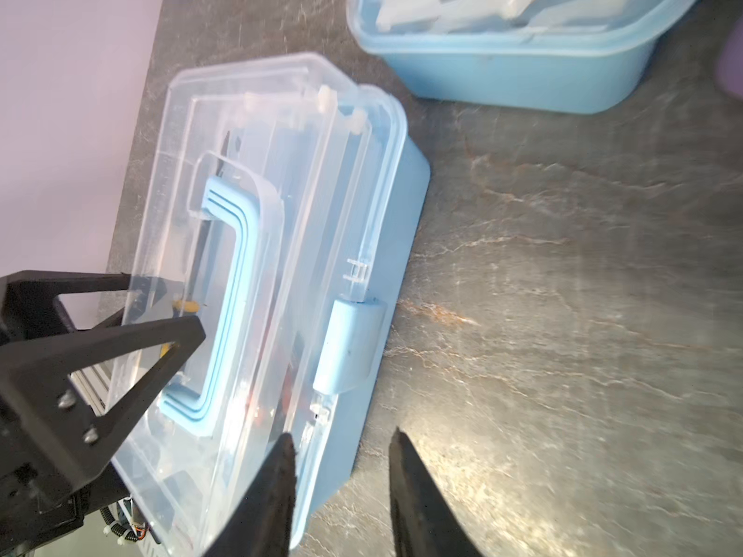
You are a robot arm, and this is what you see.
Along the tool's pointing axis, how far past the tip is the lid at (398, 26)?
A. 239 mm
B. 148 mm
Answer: B. 148 mm
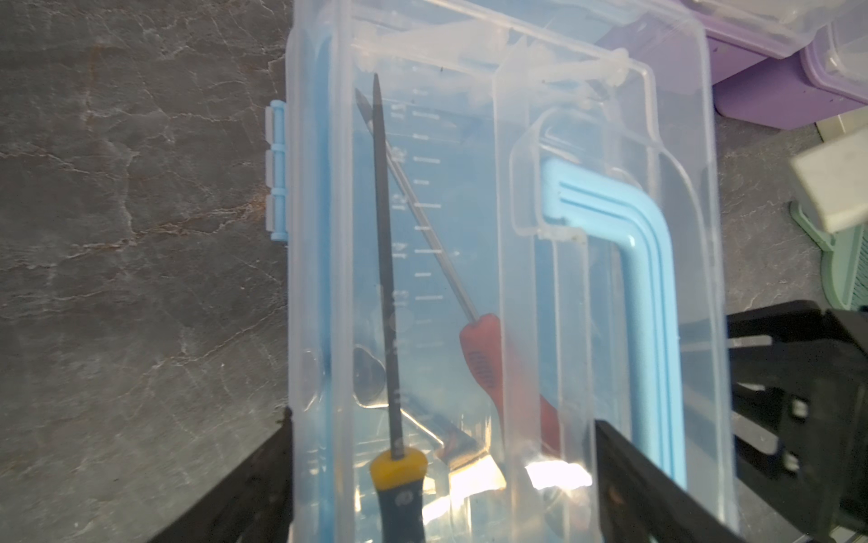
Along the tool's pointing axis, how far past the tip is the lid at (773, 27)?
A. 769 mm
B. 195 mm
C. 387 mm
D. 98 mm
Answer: B. 195 mm
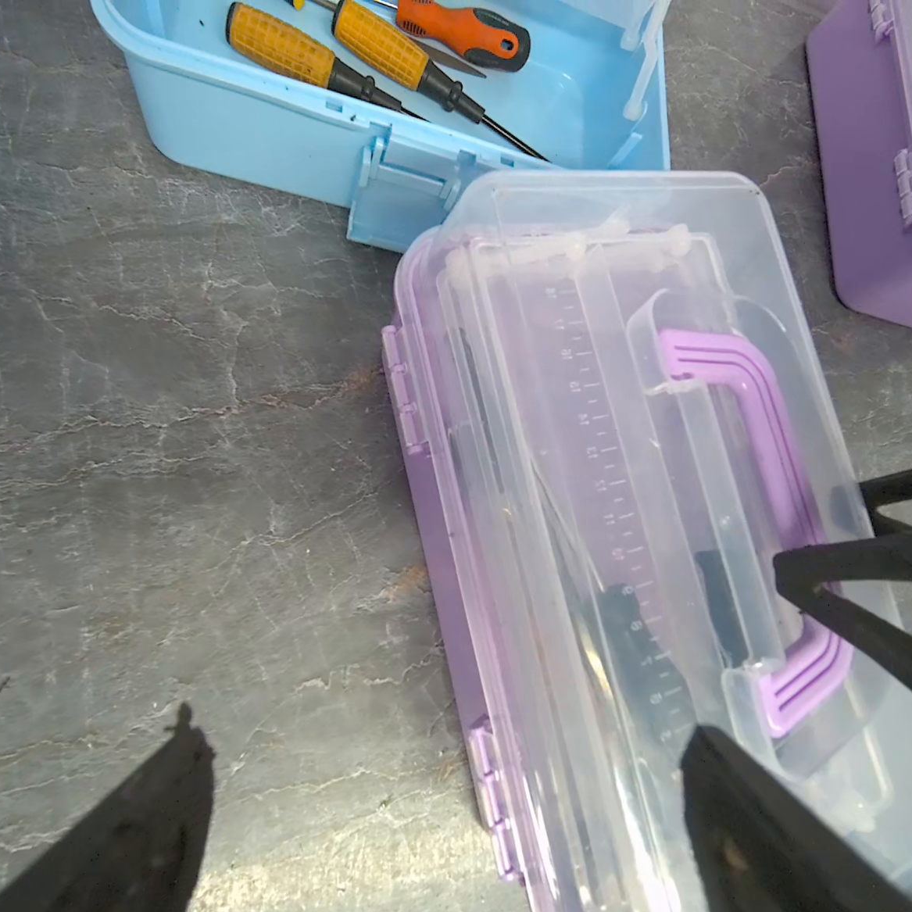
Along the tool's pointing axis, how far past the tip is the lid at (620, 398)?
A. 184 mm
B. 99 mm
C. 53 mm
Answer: B. 99 mm
